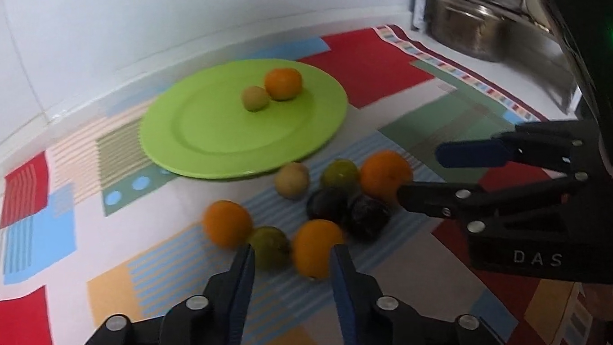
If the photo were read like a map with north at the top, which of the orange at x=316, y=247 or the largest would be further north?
the largest
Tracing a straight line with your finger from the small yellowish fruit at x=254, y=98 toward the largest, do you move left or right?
right
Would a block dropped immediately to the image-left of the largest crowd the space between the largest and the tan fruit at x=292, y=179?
yes
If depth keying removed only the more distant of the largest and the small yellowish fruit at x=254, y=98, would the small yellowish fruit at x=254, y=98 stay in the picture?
no
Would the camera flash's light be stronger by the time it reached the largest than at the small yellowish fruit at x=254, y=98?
yes
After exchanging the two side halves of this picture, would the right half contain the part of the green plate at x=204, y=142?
yes
